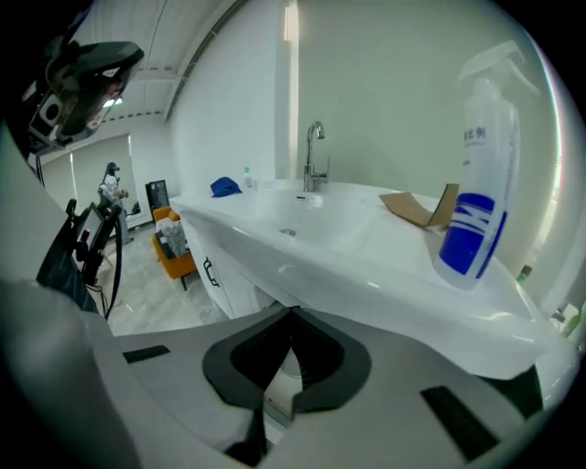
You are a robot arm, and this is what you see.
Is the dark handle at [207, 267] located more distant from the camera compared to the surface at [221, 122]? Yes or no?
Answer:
No.
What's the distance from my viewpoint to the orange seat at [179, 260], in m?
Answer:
~0.885 m.
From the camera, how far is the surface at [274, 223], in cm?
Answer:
~56.6 cm.
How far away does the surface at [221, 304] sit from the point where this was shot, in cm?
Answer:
~67.2 cm.
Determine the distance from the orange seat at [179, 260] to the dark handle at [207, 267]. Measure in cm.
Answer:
~72.1 cm.
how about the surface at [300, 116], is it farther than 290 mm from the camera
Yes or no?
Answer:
Yes.
